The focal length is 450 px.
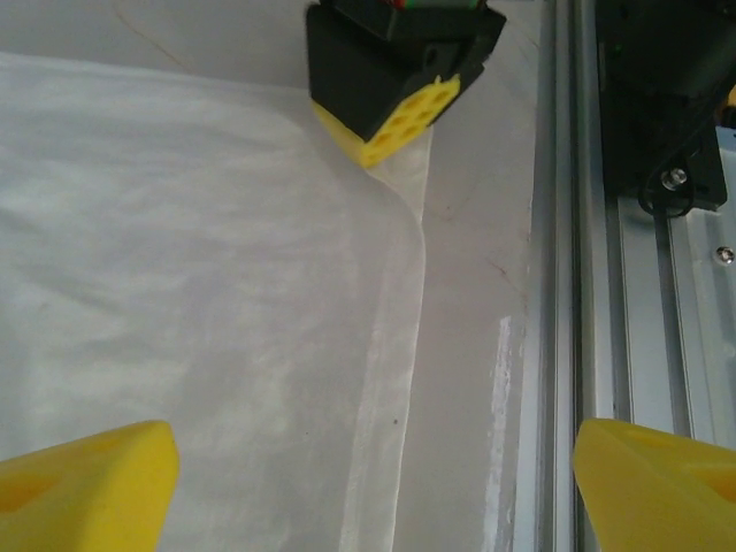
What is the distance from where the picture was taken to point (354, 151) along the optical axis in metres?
0.197

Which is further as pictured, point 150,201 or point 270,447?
point 150,201

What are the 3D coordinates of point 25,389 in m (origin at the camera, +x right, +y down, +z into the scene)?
(-0.142, 0.047, 0.185)

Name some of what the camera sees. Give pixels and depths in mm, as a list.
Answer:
- aluminium rail (564, 288): 232 mm

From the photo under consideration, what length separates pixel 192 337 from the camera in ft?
0.658

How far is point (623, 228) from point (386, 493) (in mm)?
190

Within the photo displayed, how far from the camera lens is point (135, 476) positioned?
0.080 meters

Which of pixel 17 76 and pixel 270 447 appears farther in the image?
pixel 17 76

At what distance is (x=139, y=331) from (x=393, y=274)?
120 mm

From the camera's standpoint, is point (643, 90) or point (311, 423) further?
point (643, 90)

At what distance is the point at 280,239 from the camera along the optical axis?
0.737 ft

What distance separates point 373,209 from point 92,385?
0.152 m

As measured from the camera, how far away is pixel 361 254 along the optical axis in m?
0.227

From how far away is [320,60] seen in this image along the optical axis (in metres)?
0.177

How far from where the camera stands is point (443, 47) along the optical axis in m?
0.158

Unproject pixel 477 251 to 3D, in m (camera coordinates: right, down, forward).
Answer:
(0.057, -0.013, 0.237)

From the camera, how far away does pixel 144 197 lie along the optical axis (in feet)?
0.744

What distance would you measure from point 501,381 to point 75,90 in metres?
0.275
